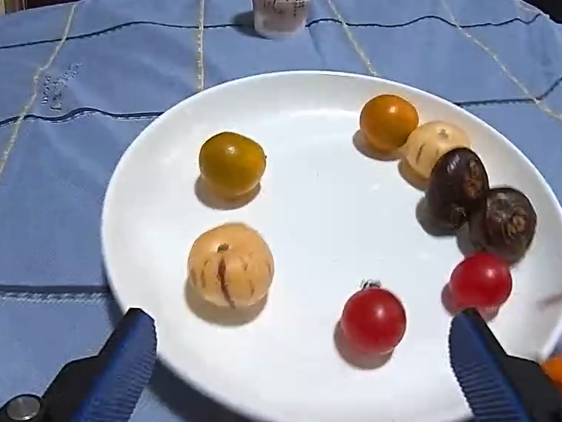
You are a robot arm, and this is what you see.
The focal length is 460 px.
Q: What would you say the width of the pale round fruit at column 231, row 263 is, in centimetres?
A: 3.8 centimeters
